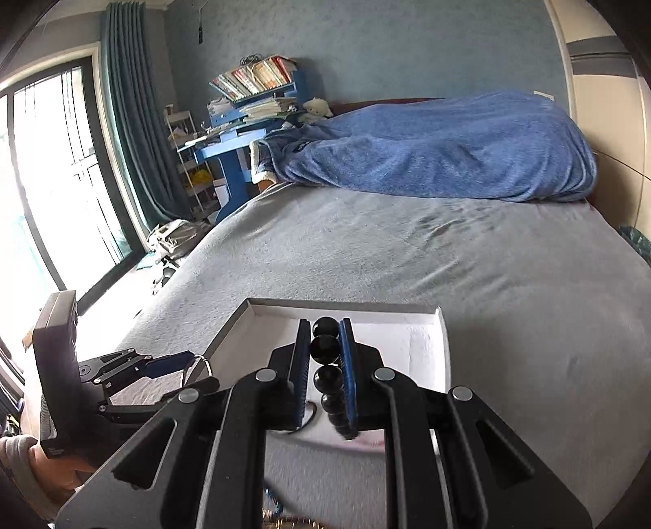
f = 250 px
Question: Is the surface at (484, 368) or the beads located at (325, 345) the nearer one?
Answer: The beads located at (325, 345)

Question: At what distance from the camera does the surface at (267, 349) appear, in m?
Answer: 0.331 m

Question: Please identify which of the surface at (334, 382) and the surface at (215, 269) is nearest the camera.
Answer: The surface at (334, 382)

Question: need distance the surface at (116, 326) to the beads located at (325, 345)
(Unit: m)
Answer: 1.462 m

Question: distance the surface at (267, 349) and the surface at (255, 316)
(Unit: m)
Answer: 0.078 m

